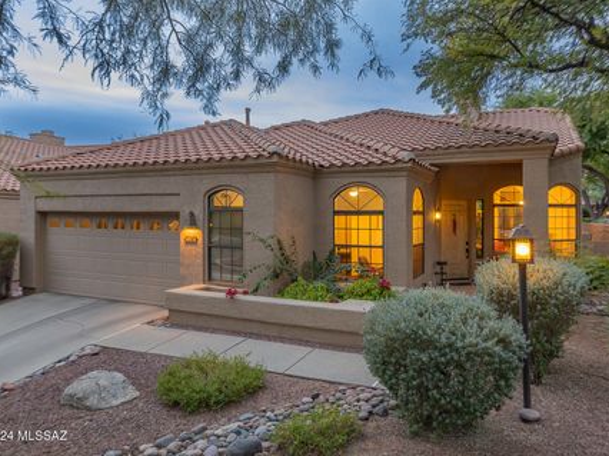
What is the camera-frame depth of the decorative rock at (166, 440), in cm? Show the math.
Opposite edges: (155, 446), (175, 436)
Real size parallel to the image plane: about 26.1 cm
Size in the image = sqrt((175 - 155)^2 + (446 - 436)^2) = 22 px
Focal length: about 430 px
Depth = focal length * real size / size in the image = 430 * 26.1 / 22 = 510.1 cm
